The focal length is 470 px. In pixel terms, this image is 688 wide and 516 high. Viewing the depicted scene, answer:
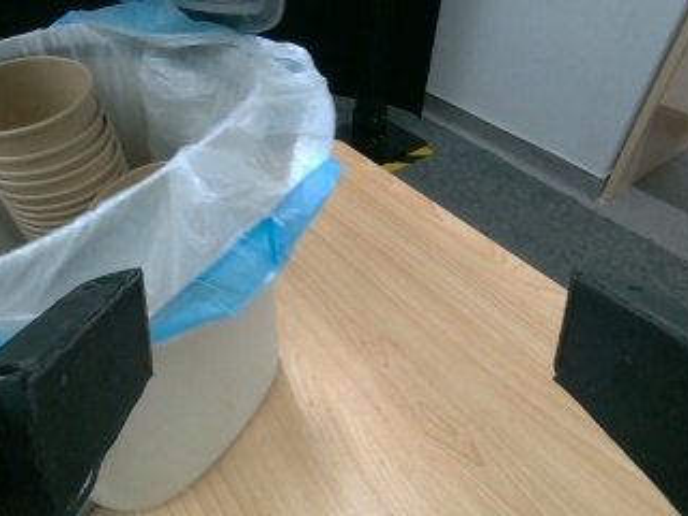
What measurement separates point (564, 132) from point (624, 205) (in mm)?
293

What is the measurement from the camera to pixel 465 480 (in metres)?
0.323

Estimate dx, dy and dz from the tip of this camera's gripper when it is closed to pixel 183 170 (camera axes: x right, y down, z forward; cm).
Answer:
(-6.0, -4.1, 5.5)

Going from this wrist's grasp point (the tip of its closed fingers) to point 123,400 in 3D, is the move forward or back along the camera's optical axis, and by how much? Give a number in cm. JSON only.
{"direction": "back", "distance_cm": 3.3}

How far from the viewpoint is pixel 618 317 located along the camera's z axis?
82 millimetres

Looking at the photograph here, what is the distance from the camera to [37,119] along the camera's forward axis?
0.876 feet

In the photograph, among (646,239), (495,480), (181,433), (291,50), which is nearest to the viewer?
(291,50)

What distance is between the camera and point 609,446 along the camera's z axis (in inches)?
13.51

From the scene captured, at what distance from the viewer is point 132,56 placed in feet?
0.907

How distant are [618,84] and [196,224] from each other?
148.2cm

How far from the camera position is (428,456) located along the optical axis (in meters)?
0.334

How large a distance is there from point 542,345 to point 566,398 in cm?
4.9

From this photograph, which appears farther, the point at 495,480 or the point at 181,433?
the point at 495,480

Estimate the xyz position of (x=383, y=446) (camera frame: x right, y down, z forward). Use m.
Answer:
(0.028, 0.136, 0.338)

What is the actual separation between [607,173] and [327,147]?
151.0 cm

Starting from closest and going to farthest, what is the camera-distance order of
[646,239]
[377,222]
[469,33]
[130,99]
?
1. [130,99]
2. [377,222]
3. [646,239]
4. [469,33]

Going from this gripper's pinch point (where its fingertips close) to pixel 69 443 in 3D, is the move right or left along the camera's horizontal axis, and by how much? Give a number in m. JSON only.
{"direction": "left", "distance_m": 0.040}

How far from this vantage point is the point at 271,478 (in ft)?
1.049

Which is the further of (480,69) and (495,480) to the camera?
(480,69)

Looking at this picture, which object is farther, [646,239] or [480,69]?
[480,69]

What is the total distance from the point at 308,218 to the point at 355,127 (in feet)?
5.288

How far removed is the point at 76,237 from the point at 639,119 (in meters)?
1.548

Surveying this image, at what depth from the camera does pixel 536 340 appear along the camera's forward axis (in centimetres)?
40.6

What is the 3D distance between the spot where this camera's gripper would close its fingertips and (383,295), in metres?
0.330

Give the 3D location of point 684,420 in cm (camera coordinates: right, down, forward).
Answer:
(4.9, 2.4, 7.1)

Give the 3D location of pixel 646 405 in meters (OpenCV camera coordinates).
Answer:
(0.048, 0.024, 0.078)

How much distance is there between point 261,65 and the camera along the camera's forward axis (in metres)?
0.231
